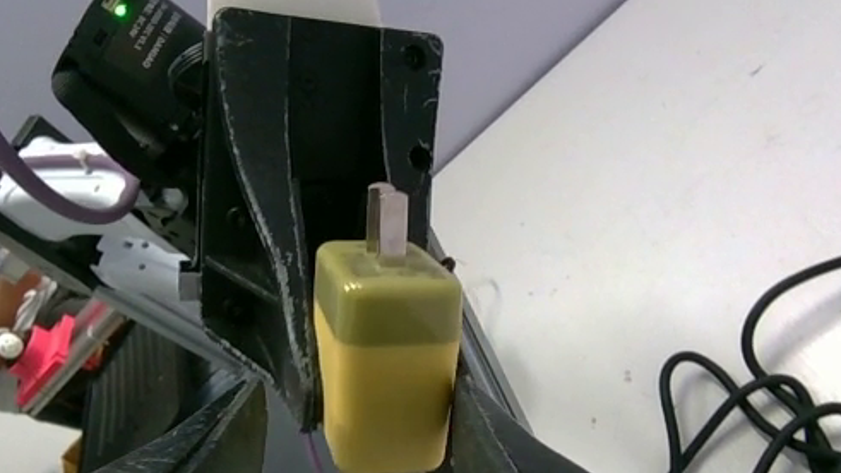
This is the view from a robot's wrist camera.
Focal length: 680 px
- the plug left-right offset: Right 0.7 centimeters
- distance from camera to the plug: 14.0 centimeters
